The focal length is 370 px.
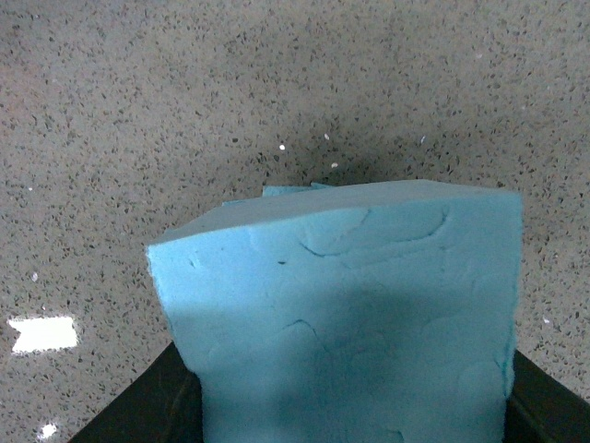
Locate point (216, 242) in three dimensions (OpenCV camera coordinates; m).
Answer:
(-0.013, 0.003, 0.061)

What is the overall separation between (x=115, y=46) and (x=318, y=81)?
0.11m

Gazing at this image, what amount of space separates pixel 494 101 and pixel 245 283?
191mm

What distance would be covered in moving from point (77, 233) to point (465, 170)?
21.4 centimetres

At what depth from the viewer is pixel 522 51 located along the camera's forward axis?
193mm

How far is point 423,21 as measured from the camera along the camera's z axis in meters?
0.20

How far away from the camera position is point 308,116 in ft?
0.65

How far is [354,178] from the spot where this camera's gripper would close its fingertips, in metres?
0.11

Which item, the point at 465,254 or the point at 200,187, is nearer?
the point at 465,254

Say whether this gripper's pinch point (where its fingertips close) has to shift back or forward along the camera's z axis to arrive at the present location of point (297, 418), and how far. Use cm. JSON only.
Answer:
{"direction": "back", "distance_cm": 3.3}

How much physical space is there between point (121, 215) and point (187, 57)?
9.4cm

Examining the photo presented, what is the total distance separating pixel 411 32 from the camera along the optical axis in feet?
0.64

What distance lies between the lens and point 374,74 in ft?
0.64

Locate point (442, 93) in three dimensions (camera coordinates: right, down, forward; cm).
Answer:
(7.9, -7.1, 19.5)

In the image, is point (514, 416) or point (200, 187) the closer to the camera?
point (514, 416)

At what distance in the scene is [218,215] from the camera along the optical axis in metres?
0.08

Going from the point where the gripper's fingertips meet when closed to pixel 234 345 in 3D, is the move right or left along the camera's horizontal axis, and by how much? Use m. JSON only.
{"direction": "left", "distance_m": 0.021}

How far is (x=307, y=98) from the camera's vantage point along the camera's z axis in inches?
7.80

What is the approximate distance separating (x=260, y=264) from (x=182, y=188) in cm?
15.4

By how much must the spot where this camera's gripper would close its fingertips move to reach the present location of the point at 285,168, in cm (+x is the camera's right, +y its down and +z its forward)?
(-1.5, -5.0, 9.7)

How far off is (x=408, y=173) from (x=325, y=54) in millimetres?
78

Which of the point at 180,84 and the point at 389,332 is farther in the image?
the point at 180,84

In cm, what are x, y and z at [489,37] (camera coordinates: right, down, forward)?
(10.4, -10.1, 19.4)

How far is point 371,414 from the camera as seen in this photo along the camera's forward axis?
2.69 inches

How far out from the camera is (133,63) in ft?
0.66
